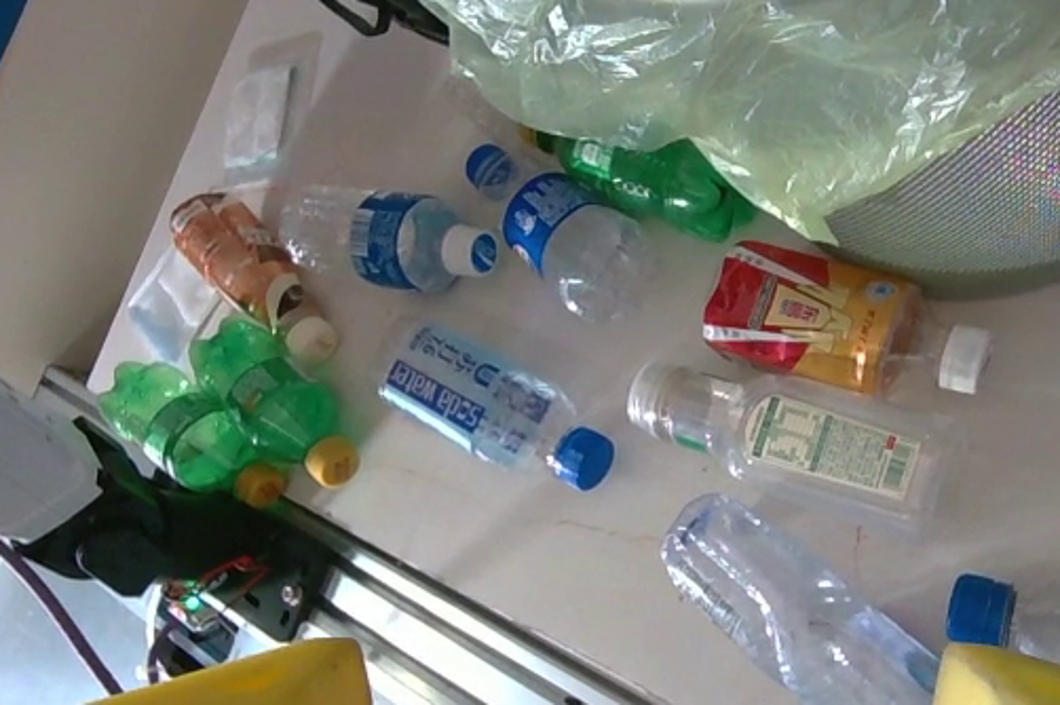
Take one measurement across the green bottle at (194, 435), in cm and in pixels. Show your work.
True span ≈ 6.2 cm
Edge pixels: (165, 472), (221, 403)
Span in pixels = √((221 - 165)² + (472 - 403)²) = 89 px
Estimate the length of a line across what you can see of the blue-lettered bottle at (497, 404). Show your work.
True span ≈ 5.4 cm
Edge pixels: (471, 453), (518, 368)
Span in pixels = √((518 - 471)² + (453 - 368)²) = 97 px
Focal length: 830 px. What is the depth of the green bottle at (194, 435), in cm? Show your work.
Distance from the camera = focal length × true span / span in pixels = 830 × 6.2 / 89 = 57.8 cm
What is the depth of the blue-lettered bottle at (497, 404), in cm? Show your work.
Distance from the camera = focal length × true span / span in pixels = 830 × 5.4 / 97 = 46.2 cm
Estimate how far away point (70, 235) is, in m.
0.74
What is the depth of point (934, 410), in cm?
39.8
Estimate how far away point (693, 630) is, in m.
0.44
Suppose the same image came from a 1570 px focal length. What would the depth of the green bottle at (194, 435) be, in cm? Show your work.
Distance from the camera = focal length × true span / span in pixels = 1570 × 6.2 / 89 = 109.4 cm
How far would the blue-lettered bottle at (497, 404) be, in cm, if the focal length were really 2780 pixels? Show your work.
Distance from the camera = focal length × true span / span in pixels = 2780 × 5.4 / 97 = 154.8 cm
